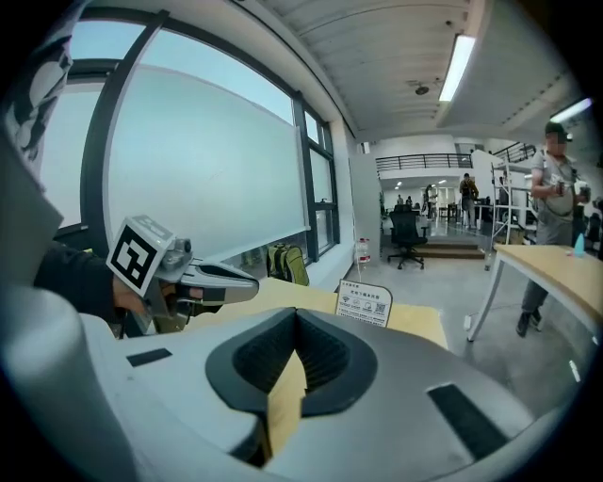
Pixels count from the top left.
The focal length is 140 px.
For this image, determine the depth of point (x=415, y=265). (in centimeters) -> Roughly 192.5cm from the viewpoint.
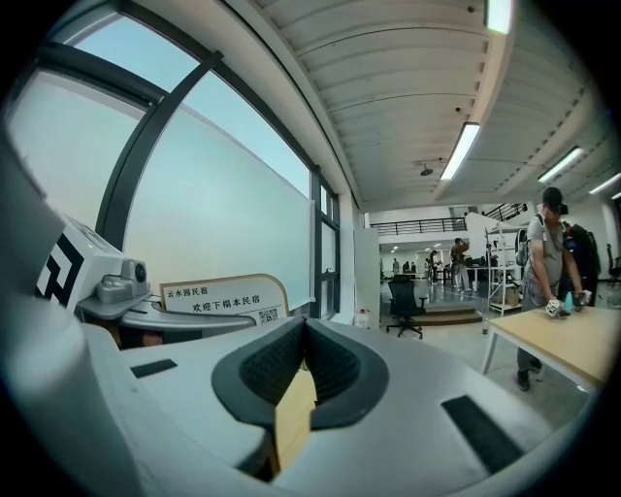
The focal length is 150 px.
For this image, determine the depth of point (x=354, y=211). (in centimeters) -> Roughly 281.6cm from the viewpoint.
